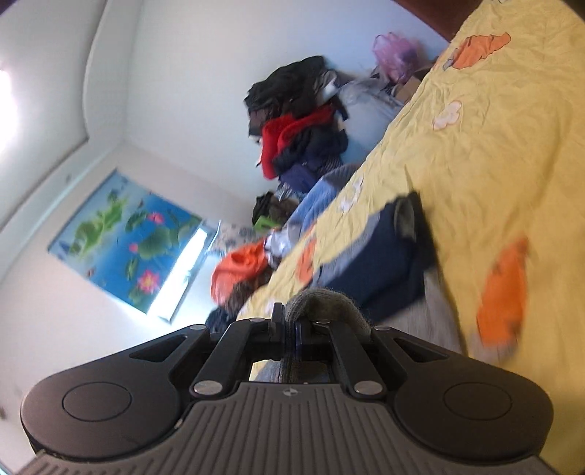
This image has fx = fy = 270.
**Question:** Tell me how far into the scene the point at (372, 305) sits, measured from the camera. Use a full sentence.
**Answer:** The range from the camera to the point at (372, 305) is 0.31 metres.

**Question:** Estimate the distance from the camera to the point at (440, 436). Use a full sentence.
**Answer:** The point at (440, 436) appears at a camera distance of 0.04 metres.

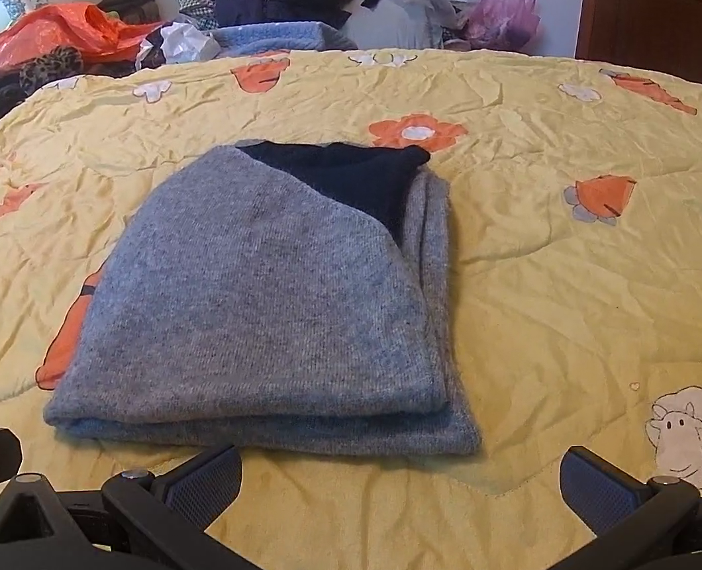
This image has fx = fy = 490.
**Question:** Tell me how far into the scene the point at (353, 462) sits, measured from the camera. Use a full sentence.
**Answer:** The range from the camera to the point at (353, 462) is 0.20 metres.

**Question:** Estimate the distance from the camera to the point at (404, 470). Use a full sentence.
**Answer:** The point at (404, 470) appears at a camera distance of 0.20 metres.

